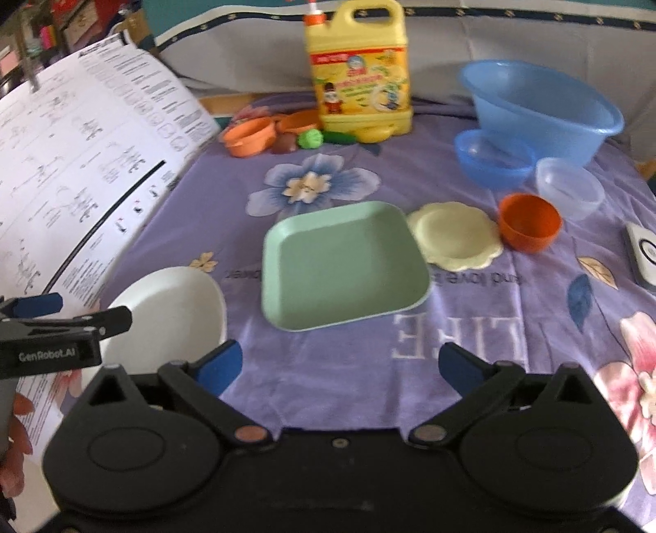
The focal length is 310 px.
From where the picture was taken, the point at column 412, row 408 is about 19 cm away.
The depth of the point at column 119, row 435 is 4 cm.
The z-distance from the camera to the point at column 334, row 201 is 35 cm.
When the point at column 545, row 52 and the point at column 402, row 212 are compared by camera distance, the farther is the point at column 545, row 52.
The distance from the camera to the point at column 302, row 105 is 53 cm.
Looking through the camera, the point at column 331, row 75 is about 39 cm away.
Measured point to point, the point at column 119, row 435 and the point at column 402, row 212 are 29 cm apart.
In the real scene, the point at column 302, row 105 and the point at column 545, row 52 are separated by 49 cm, point to point.
